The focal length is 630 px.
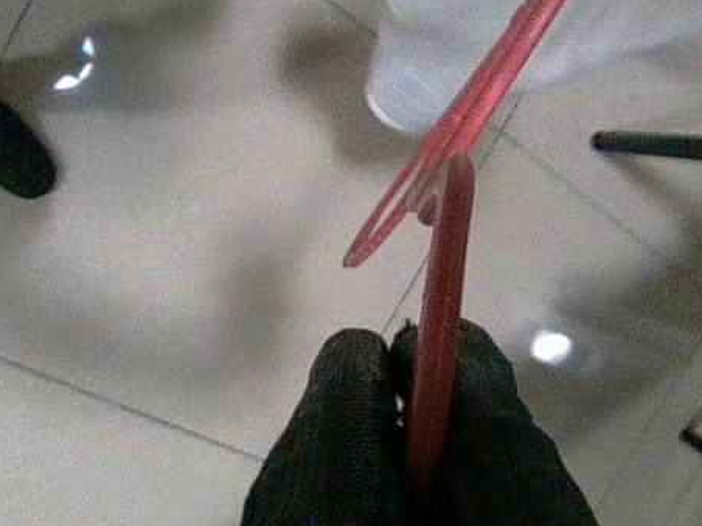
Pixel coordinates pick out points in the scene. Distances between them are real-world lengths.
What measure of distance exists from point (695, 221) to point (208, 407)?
0.760 metres

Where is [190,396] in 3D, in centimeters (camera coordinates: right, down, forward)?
(-19.6, 16.3, 75.2)

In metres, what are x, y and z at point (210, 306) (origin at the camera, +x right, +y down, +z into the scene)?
(-0.167, 0.052, 0.737)

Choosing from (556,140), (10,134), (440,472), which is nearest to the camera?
(440,472)

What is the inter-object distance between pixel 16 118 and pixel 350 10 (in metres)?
0.375

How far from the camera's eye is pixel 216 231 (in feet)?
2.365

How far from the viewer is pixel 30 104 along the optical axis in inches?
24.96

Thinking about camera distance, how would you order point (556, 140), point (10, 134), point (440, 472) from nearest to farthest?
1. point (440, 472)
2. point (10, 134)
3. point (556, 140)

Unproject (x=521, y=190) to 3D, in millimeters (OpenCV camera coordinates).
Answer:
(229, -98, 850)

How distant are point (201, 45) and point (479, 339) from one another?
0.666 m

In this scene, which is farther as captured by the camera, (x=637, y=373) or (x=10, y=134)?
(x=637, y=373)

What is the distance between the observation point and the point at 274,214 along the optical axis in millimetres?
737

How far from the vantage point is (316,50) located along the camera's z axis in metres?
0.715

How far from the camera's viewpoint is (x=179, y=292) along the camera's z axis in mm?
722

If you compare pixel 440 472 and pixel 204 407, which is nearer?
pixel 440 472

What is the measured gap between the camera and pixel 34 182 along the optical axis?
0.636m

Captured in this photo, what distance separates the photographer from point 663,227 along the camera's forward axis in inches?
36.68

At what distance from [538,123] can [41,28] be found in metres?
0.600

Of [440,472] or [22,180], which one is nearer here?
[440,472]

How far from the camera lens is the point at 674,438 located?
103.5 cm

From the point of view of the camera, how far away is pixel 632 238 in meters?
0.919

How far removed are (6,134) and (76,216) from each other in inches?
4.11

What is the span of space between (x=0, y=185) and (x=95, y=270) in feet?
0.417
